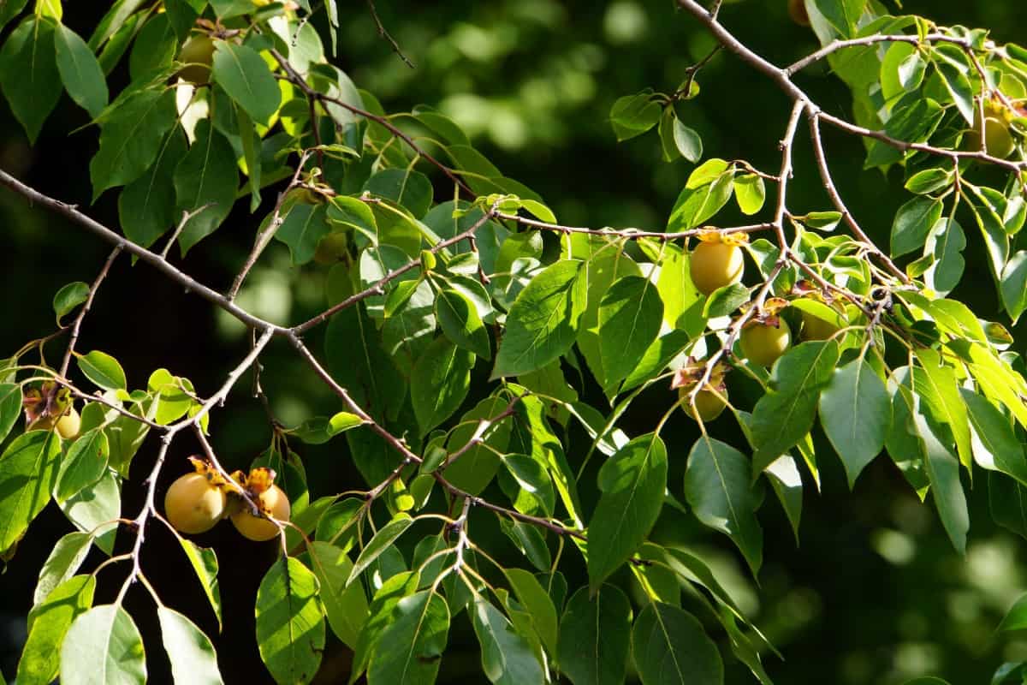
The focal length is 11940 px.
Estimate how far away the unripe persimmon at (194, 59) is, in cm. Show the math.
Endpoints: (198, 34), (198, 84)
Physical size ≈ 2.9 cm
Apparent size = 84 − 34 = 50 px
Distance from the camera = focal length × physical size / apparent size = 11940 × 2.9 / 50 = 692.5 cm
